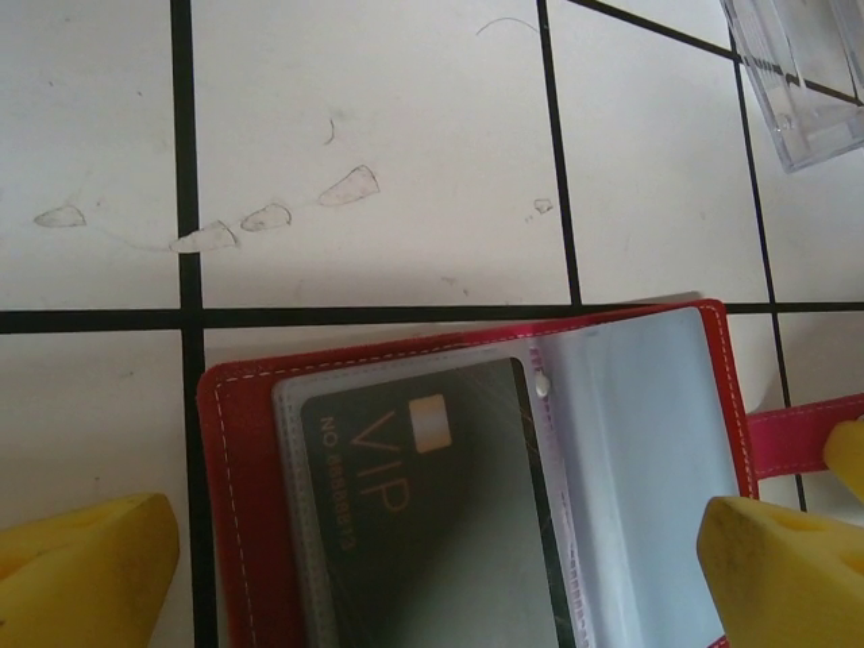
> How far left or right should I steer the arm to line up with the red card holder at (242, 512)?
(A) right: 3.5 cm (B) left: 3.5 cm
(B)
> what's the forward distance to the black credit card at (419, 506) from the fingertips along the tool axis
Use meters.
0.012 m
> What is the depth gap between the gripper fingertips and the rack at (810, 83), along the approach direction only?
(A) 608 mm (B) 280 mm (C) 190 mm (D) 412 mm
(C)
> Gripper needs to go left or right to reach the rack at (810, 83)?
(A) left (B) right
(B)
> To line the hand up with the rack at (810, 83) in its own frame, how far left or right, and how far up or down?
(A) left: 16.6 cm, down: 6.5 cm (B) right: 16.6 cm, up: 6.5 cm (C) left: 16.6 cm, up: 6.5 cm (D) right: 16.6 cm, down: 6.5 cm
(B)
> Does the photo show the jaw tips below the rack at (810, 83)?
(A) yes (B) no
(A)
